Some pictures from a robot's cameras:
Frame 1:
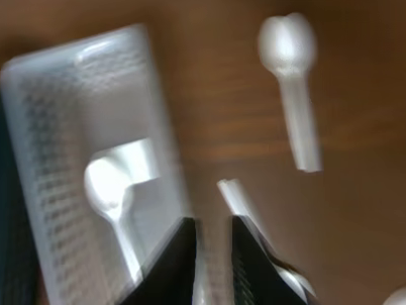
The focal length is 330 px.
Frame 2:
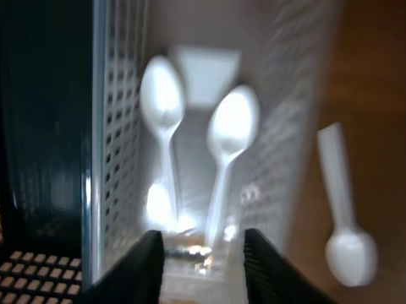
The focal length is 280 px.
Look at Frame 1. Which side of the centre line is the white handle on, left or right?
Right

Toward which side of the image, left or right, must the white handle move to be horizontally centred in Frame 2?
Left

